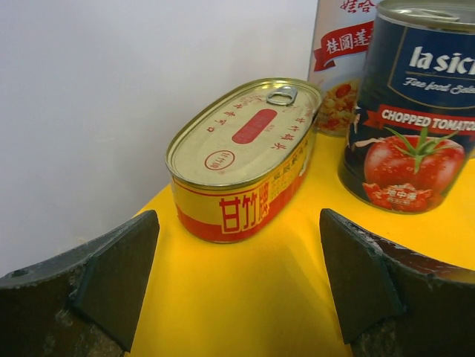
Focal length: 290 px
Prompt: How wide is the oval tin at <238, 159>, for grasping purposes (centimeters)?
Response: About 8.2 cm.

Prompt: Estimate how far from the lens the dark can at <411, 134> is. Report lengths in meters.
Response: About 0.150 m.

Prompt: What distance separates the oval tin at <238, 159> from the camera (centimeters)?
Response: About 15.6 cm.

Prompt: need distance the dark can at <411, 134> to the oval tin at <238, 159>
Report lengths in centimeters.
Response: About 9.1 cm.

